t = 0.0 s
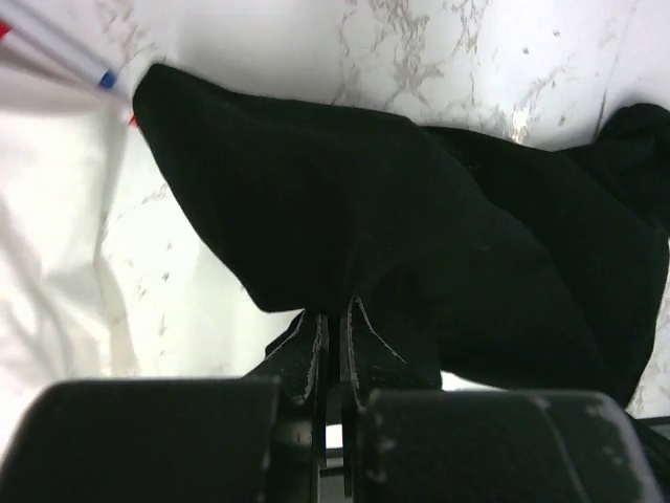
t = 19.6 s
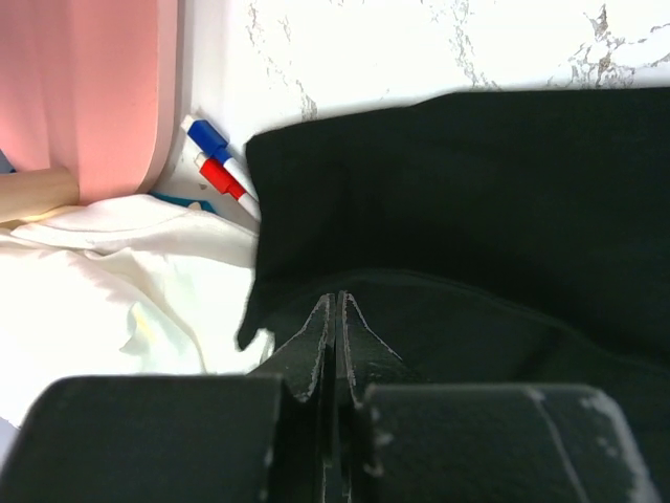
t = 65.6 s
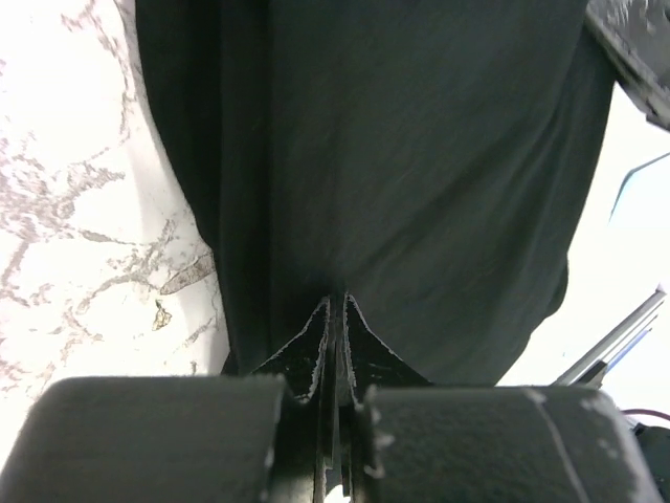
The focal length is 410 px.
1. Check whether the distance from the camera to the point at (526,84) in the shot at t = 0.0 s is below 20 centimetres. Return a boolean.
False
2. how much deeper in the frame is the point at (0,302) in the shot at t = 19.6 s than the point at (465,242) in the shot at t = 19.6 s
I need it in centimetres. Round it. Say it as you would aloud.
Five centimetres.
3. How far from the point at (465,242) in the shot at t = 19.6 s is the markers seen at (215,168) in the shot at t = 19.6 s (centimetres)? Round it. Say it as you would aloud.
Seventeen centimetres.
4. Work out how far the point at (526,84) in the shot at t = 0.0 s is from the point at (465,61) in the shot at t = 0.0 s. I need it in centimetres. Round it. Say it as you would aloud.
Five centimetres.
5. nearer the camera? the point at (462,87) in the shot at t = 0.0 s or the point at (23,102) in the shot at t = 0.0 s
The point at (23,102) in the shot at t = 0.0 s.
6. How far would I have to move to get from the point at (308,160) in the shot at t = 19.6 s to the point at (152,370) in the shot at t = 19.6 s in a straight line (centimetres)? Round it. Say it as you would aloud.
Sixteen centimetres.
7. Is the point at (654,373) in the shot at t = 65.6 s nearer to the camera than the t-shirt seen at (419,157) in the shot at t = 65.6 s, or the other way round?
The t-shirt seen at (419,157) in the shot at t = 65.6 s.
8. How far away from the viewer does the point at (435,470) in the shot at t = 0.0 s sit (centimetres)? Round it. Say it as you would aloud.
Three centimetres.
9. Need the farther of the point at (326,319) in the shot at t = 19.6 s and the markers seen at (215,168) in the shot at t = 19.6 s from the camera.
The markers seen at (215,168) in the shot at t = 19.6 s.
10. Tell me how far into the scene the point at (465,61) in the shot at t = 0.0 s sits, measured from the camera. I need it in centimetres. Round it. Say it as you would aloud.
Twenty-six centimetres.
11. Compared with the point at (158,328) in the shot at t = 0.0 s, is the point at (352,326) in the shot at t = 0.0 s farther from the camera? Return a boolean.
False
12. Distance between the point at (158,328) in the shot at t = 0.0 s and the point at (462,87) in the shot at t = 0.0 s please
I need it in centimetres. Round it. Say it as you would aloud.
Twenty-seven centimetres.
